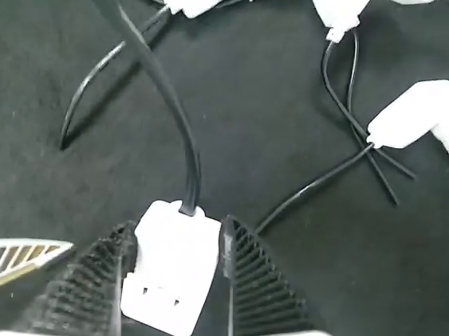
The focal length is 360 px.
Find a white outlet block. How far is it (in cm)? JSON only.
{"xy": [170, 270], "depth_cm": 13.1}
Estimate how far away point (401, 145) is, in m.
0.239
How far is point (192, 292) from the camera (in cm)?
13.1
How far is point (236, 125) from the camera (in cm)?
25.5
